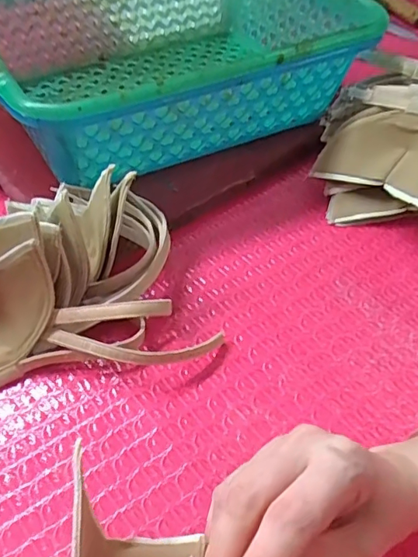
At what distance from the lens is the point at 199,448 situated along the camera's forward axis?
1.076 ft

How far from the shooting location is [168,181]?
49.1 cm

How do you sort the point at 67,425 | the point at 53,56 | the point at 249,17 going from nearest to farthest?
1. the point at 67,425
2. the point at 53,56
3. the point at 249,17

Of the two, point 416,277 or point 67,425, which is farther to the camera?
point 416,277

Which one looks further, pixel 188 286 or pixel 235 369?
pixel 188 286

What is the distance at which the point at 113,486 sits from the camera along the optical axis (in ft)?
0.999

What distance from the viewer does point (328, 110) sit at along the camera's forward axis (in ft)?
1.750

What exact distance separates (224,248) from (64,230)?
167mm

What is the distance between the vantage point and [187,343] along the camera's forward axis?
0.389 meters

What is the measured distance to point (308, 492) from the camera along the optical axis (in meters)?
0.178

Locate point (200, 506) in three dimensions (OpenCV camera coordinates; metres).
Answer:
(-0.005, 0.142, 0.300)

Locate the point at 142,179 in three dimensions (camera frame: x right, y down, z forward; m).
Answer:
(-0.062, -0.089, 0.475)

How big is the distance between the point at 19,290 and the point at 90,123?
147 mm

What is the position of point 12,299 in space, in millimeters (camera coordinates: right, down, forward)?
(-138, 15, 343)

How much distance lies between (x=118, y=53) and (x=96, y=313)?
40.2cm

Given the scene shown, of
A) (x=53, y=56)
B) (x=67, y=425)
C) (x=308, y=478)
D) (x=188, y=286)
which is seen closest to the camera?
(x=308, y=478)

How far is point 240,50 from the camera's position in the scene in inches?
25.75

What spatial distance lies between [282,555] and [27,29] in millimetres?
583

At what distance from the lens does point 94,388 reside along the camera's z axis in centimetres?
35.6

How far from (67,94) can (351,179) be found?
317 mm

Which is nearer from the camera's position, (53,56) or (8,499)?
(8,499)

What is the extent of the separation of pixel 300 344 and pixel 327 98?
0.925ft

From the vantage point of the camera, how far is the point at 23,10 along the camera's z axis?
1.829 feet
